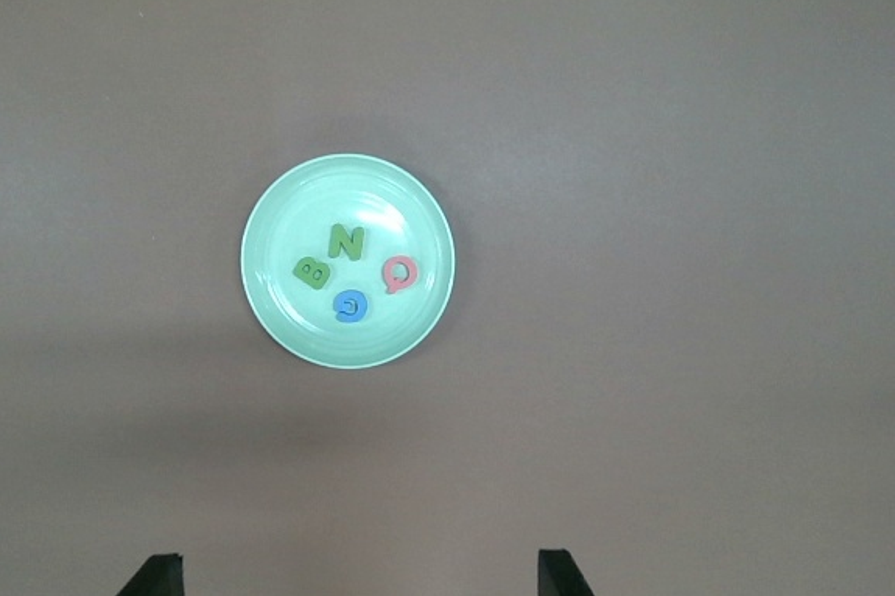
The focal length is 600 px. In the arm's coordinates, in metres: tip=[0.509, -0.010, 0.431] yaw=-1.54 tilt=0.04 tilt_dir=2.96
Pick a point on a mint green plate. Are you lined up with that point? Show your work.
Mint green plate: at (346, 243)
Where the gripper would land: (388, 336)
Error right in the picture ~ -0.038 m
Error up in the picture ~ 0.089 m
Picture right, in the arm's axes = (cos(yaw), sin(yaw)) = (cos(-1.54), sin(-1.54)) = (0.031, -1.000)
Picture up, in the arm's axes = (-sin(yaw), cos(yaw)) = (1.000, 0.031)
Move = error right * picture right + error up * picture up = -0.038 * (0.031, -1.000) + 0.089 * (1.000, 0.031) = (0.088, 0.041) m
Goal = tip + move = (0.509, -0.010) + (0.088, 0.041) = (0.597, 0.031) m
Distance to move = sqrt(0.088**2 + 0.041**2) = 0.097 m
Lined up (within 0.02 m)? 0.097 >= 0.02, so no
